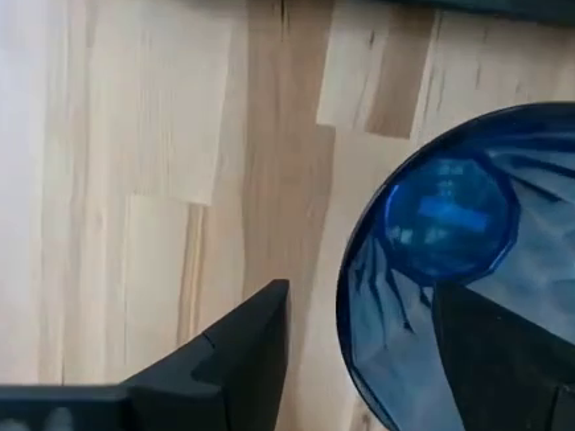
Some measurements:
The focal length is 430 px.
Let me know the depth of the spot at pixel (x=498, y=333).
The depth is 7.2 cm.
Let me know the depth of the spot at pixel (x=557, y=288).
The depth is 19.3 cm.
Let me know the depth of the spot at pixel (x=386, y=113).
The depth is 20.0 cm.
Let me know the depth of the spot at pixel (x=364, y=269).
The depth is 21.1 cm.
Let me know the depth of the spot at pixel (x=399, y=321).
The depth is 21.3 cm.
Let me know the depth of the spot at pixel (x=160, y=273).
The depth is 23.4 cm.
